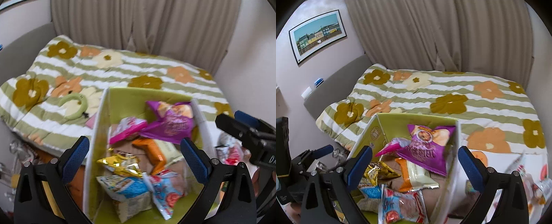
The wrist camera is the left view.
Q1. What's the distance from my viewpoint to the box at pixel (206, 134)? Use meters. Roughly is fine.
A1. Roughly 0.24 meters.

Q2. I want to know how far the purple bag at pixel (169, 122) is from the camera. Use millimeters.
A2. Its depth is about 237 millimeters.

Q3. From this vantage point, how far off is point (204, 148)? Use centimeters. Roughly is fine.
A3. The depth is 23 centimeters.

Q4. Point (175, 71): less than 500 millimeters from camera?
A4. No.

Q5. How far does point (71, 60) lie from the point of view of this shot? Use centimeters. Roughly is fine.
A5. About 73 centimeters from the camera.

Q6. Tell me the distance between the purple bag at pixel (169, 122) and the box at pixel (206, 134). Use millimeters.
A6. About 104 millimeters, straight-line.

